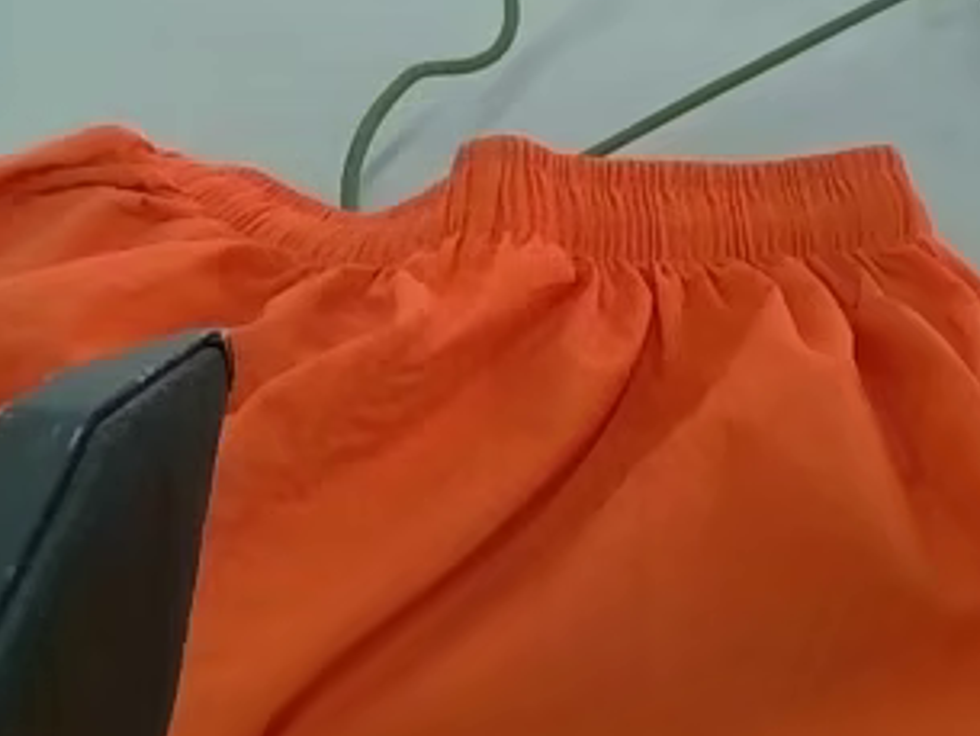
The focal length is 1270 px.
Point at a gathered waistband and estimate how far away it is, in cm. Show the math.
Location: (608, 210)
Opposite edges: (191, 200), (917, 200)
Size in the image = 917 - 191 = 726 px
Physical size ≈ 18.8 cm
Distance = focal length * physical size / size in the image = 1270 * 18.8 / 726 = 32.9 cm
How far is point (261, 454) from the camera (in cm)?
26.8
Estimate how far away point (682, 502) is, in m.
0.258
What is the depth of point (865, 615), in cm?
24.0
